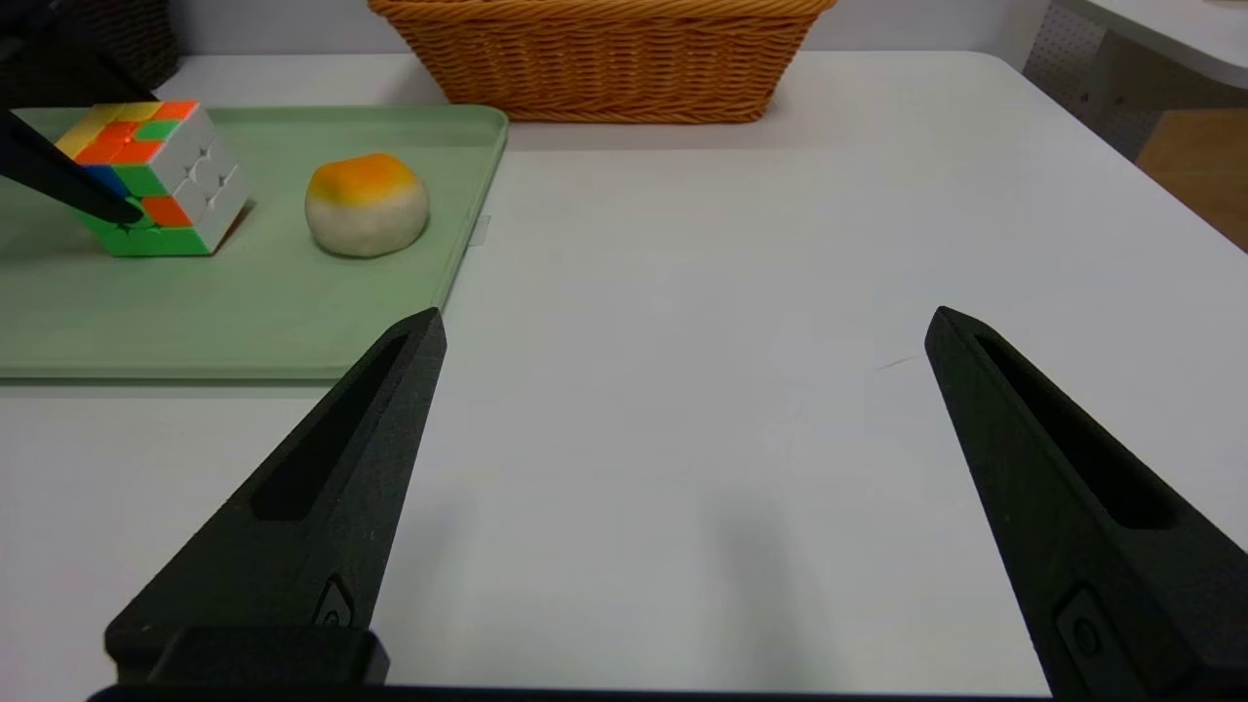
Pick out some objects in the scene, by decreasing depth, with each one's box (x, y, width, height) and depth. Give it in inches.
brown wicker basket: [369, 0, 467, 123], 16.2 in
toy bread bun: [305, 153, 124, 104], 12.3 in
green tray: [0, 105, 507, 275], 11.8 in

